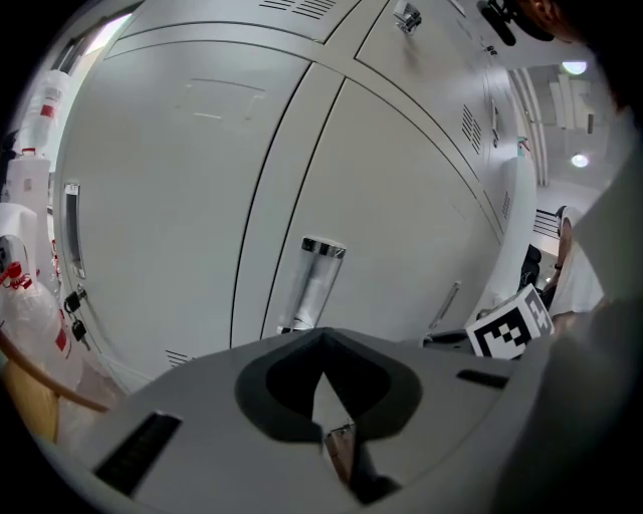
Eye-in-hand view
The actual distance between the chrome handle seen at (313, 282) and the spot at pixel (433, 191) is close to 6.6 in.
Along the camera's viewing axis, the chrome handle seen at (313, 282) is 5.3 in out.
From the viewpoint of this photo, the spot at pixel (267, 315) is 5.2 in away.
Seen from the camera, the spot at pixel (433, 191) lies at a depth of 5.6 in.
